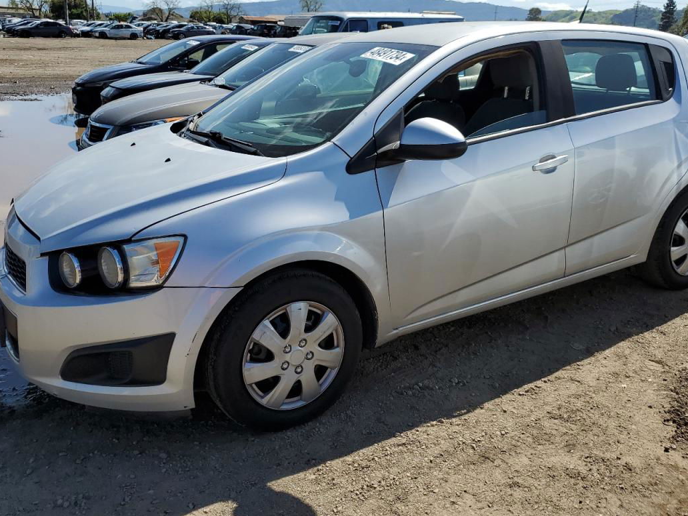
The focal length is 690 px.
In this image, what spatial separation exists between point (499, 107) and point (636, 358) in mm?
1585

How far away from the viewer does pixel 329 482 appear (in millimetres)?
2814

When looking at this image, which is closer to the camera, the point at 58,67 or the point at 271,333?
the point at 271,333

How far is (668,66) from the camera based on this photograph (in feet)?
14.1

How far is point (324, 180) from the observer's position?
304 cm

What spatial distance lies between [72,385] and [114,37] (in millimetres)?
53063

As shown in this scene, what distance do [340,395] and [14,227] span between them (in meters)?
1.69

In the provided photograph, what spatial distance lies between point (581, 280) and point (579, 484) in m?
1.53

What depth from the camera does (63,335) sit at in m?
2.77

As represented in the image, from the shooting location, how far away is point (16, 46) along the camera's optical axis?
36.4 m

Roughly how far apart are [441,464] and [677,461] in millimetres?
1000

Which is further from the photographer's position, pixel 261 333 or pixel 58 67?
pixel 58 67

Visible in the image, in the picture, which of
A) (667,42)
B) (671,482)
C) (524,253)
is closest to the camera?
(671,482)

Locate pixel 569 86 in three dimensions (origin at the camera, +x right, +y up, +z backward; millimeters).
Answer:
(1247, 952, -3780)

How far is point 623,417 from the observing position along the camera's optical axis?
3251 mm

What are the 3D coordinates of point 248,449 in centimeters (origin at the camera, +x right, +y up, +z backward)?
(-41, -82, -302)

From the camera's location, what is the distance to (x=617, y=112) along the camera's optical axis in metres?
3.97

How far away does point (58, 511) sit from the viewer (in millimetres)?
2643

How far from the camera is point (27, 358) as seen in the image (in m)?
2.87

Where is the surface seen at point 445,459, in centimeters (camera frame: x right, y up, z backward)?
(43, -85, -294)

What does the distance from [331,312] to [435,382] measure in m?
0.85

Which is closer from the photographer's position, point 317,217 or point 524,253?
point 317,217

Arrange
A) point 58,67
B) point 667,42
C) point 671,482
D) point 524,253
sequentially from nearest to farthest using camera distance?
point 671,482, point 524,253, point 667,42, point 58,67
